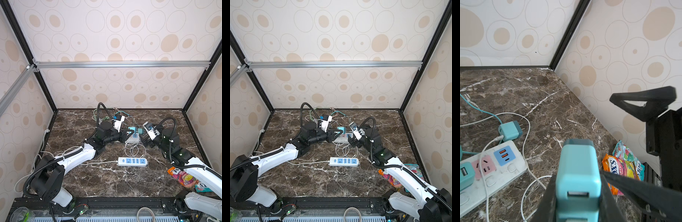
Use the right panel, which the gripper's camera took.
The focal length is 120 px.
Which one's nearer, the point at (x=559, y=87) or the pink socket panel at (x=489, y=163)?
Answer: pink socket panel at (x=489, y=163)
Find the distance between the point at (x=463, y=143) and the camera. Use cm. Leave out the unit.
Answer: 28.3
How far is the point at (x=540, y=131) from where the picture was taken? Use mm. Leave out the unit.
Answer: 405
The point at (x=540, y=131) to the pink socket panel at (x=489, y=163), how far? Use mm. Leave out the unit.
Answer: 165
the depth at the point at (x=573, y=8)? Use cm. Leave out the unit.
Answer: 58.1
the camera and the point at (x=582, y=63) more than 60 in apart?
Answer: No.
